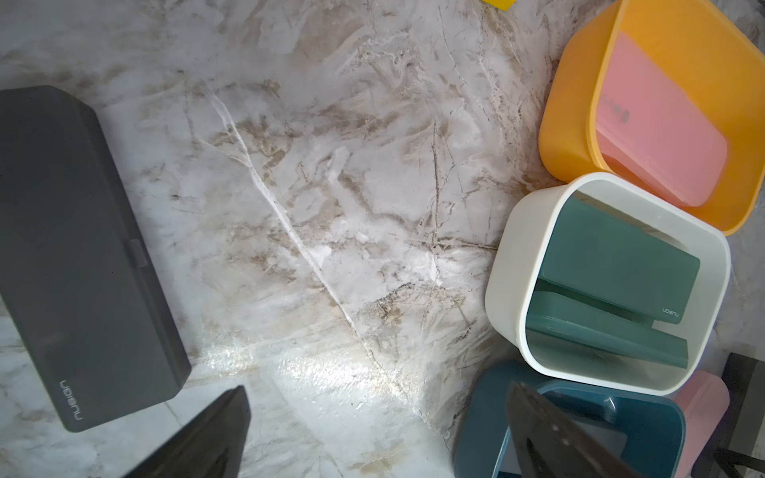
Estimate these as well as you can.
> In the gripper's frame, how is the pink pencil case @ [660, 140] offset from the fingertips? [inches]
Move 10.6 inches to the right, 2.3 inches up and 8.2 inches forward.
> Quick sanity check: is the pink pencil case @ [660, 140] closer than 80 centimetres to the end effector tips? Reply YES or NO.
YES
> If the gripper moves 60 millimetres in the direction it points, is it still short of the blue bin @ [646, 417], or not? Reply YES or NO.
YES
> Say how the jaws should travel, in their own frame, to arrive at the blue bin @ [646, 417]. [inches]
The fingertips will meet the blue bin @ [646, 417] after a gripper-frame move of 12.3 inches to the right, 8.5 inches down and 5.2 inches forward.
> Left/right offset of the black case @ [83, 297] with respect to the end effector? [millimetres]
Should be 183 millimetres to the left.
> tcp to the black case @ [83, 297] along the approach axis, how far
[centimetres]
About 7.4 centimetres along the axis.
